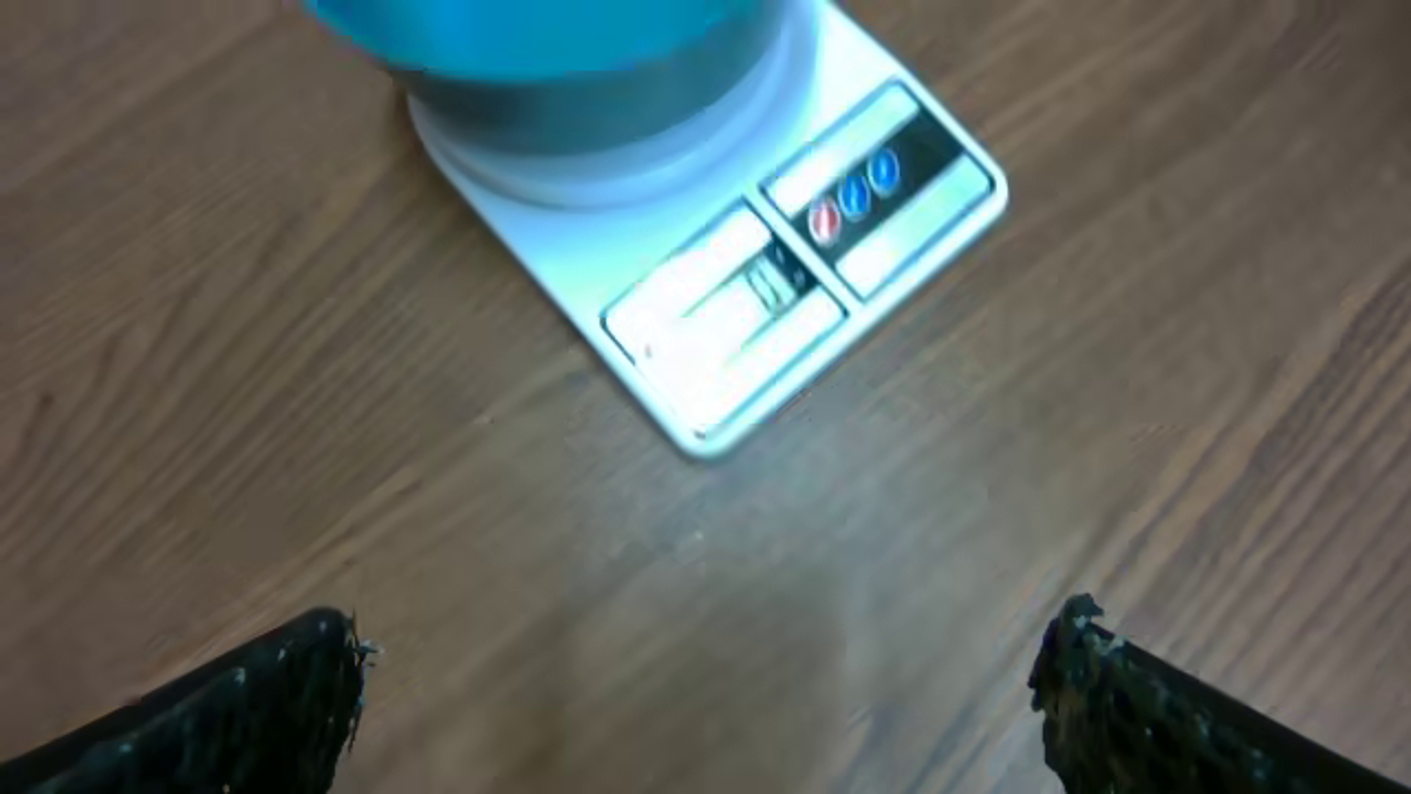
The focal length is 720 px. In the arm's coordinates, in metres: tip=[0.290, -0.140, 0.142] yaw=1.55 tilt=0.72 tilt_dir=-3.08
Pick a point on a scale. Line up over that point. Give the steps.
Scale: pixel (728, 241)
Where the gripper would land: (736, 617)
Offset right in the picture: about -0.002 m
Offset up in the picture: about 0.125 m
Picture right, in the arm's axes = (cos(yaw), sin(yaw)) = (cos(1.55), sin(1.55)) = (0.021, 1.000)
Picture up, in the arm's axes = (-sin(yaw), cos(yaw)) = (-1.000, 0.021)
Move = offset right * picture right + offset up * picture up = -0.002 * (0.021, 1.000) + 0.125 * (-1.000, 0.021) = (-0.125, 0.001) m
Target = tip + move = (0.290, -0.140) + (-0.125, 0.001) = (0.165, -0.139) m
Length of the move = sqrt((-0.125)^2 + 0.001^2) = 0.125 m
Lined up before the move (within 0.02 m)? 0.125 >= 0.02, so no
